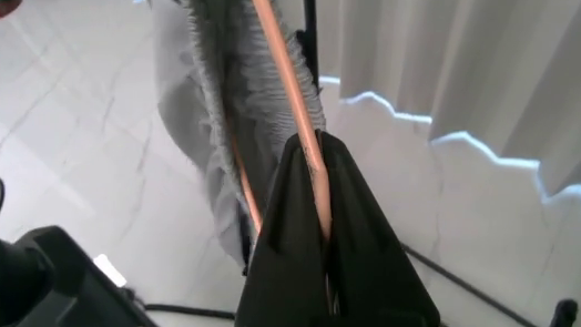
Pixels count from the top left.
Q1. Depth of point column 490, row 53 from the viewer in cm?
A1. 106.7

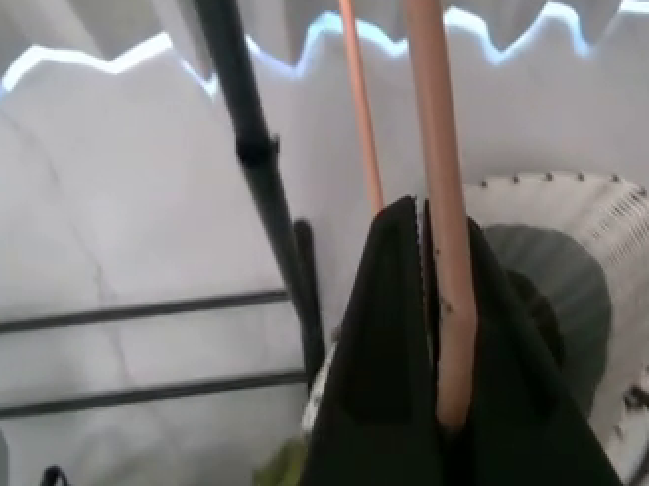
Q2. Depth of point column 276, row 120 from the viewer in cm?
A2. 123.4

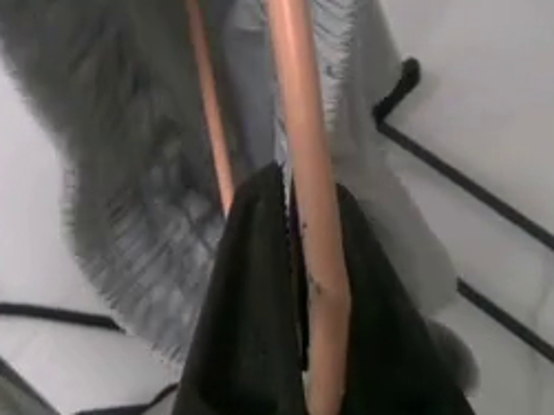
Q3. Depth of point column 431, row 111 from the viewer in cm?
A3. 122.0

